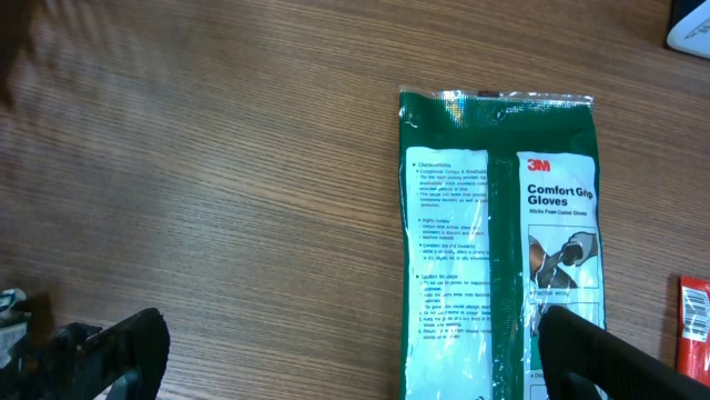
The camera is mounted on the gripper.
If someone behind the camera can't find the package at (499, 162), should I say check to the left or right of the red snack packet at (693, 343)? left
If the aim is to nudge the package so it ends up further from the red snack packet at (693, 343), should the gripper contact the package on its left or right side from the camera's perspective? right
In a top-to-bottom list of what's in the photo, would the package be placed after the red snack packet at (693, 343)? no
